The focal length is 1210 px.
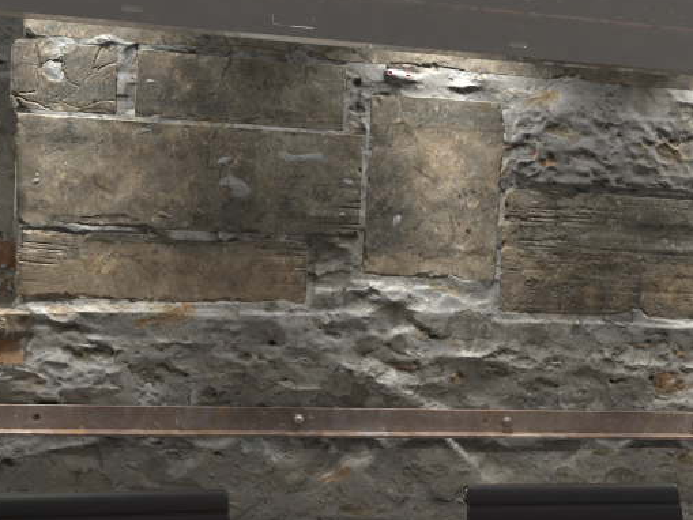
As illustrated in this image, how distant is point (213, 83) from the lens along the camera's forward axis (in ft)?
10.1

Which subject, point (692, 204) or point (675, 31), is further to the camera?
point (692, 204)

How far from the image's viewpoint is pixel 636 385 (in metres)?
3.30

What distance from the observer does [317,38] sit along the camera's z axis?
1.57 metres

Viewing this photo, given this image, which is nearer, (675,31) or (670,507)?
(675,31)

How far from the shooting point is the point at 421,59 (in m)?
3.14

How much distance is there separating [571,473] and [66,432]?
4.40 ft

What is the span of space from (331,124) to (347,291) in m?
0.43

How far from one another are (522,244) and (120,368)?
3.57 ft

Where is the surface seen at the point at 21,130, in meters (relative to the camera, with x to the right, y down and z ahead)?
(-0.78, -0.31, 3.00)

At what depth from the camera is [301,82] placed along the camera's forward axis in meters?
3.10

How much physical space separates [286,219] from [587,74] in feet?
2.96

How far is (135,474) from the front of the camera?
3103 millimetres

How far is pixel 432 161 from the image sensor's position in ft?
10.4

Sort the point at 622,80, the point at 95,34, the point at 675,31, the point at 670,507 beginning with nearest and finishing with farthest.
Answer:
the point at 675,31 < the point at 670,507 < the point at 95,34 < the point at 622,80

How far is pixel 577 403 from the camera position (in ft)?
10.8

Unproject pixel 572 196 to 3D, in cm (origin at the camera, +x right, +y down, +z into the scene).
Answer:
(61, -17, 324)

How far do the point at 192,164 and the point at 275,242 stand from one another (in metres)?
0.29

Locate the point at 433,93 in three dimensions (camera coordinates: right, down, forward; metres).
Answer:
(0.23, -0.44, 3.16)

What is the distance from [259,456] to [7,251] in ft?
2.95

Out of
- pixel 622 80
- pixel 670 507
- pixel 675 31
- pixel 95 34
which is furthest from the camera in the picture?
pixel 622 80

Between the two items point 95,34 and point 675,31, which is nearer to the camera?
point 675,31

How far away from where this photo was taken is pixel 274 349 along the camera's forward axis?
3132 mm
